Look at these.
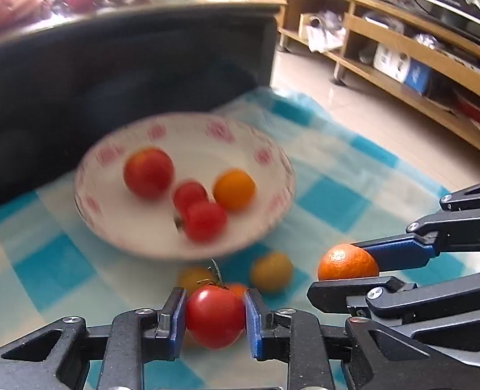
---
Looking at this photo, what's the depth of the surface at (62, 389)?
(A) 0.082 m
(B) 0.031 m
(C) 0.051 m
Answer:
C
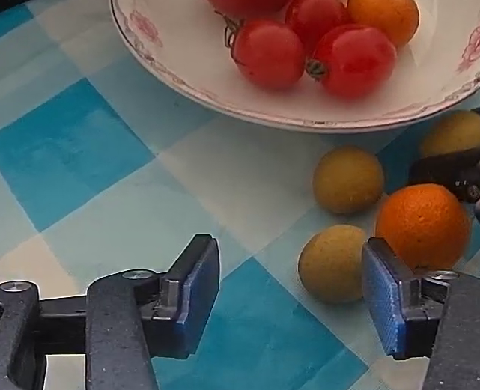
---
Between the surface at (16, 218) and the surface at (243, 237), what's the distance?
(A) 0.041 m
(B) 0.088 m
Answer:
B
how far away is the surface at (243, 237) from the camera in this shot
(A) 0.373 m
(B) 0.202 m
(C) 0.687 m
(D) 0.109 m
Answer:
B
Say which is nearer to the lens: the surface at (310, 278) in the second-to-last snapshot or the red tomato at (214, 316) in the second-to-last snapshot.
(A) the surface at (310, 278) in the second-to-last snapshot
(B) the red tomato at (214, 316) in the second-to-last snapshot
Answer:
B
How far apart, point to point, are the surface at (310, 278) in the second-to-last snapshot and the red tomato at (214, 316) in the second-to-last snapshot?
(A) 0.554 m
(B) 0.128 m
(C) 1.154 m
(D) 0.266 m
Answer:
B
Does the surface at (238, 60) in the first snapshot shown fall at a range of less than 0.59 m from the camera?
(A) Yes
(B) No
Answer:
A
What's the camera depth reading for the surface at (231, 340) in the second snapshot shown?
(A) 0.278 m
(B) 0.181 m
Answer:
B
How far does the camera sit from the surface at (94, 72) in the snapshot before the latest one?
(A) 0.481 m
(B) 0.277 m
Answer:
B
